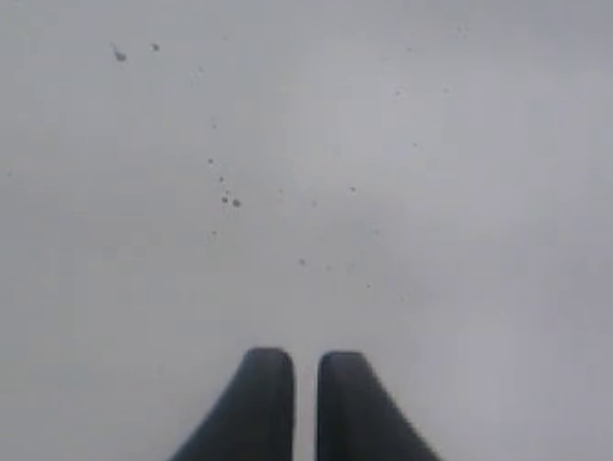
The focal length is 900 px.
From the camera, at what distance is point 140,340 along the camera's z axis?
0.643 metres

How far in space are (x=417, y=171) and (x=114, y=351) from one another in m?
0.248

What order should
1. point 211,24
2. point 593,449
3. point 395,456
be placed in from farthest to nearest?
point 593,449
point 211,24
point 395,456

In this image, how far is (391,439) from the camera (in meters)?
0.094

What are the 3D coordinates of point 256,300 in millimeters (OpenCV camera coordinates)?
(-36, 50, 644)

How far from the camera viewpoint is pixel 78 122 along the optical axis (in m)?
0.603

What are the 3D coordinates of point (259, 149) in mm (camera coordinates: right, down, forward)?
(-32, -55, 617)

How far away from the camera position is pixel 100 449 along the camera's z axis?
0.660 metres

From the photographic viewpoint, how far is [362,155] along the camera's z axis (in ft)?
2.049

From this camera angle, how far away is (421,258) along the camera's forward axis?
2.136ft

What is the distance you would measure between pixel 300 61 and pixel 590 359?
325 mm

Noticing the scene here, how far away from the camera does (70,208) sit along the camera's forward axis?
2.018 ft

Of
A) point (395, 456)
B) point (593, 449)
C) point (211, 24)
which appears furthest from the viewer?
point (593, 449)

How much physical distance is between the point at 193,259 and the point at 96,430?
0.472 ft

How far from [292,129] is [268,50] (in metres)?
0.055

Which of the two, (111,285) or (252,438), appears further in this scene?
(111,285)

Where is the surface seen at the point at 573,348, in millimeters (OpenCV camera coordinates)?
(206, 90, 698)

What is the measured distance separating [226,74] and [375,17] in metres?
0.107

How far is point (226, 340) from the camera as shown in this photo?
651 mm

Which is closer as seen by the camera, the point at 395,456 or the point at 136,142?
the point at 395,456

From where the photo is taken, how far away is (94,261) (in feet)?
2.050

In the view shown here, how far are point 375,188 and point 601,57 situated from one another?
180mm

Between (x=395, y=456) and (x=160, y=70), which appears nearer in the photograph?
(x=395, y=456)
